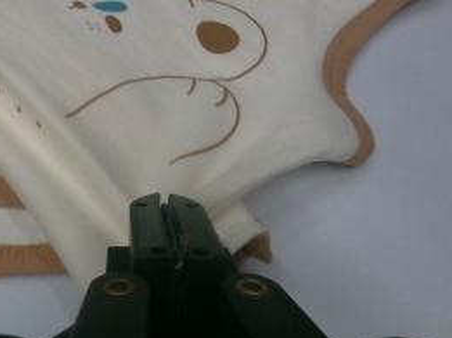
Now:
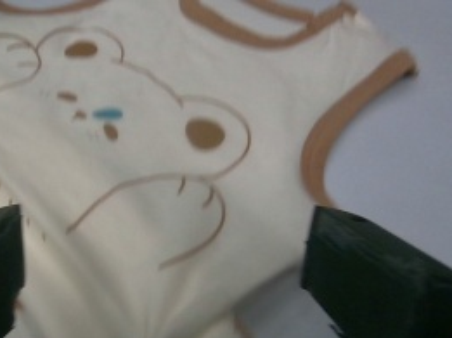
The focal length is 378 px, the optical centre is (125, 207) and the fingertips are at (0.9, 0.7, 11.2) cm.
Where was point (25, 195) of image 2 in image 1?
[15, 81]
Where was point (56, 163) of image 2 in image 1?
[51, 52]
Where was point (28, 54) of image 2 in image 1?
out of view
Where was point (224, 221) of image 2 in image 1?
[239, 121]
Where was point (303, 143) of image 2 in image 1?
[326, 49]
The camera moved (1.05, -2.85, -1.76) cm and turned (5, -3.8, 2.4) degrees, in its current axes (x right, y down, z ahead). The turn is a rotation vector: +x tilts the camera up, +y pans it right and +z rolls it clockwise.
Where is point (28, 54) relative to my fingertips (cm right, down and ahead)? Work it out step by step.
Same point in image 1: out of view, so can't triangulate
Depth ≈ 25.2 cm
Right of the camera = (x - centre x) × depth / focal length = (28 - 125) × 25.2 / 378 = -6.5 cm
Down from the camera = (y - centre y) × depth / focal length = (54 - 207) × 25.2 / 378 = -10.2 cm
From the fingertips = (right, down, depth) - fingertips = (-6.5, -10.2, 25.2) - (0.9, 0.7, 11.2) = (-7.4, -10.9, 14.0) cm
Between the fingers? no
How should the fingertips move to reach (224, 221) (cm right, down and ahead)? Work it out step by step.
Same point in image 1: (239, 121)
Lens distortion: small
With the camera's turn undone = (239, 121) rotated by (-5, 3.8, -2.4) degrees = (262, 148)
Shift in y = 148 - 221 = -73 px
Pixels from centre = 148 - 207 = -59 px
Depth = (focal length × move down - pixels from centre × move ahead) / shift = (378 × (-2.85) - (-59) × (-1.76)) / (-73) = (-1077.3 - 103.84) / (-73) = -1181.14 / (-73) = 16.2 cm
Right of the camera = (x - centre x) × depth / focal length = (224 - 125) × 16.2 / 378 = 4.2 cm
Down from the camera = (y - centre y) × depth / focal length = (221 - 207) × 16.2 / 378 = 0.6 cm
From the fingertips = (right, down, depth) - fingertips = (4.2, 0.6, 16.2) - (0.9, 0.7, 11.2) = (3.3, -0.1, 5.0) cm
Between the fingers? no
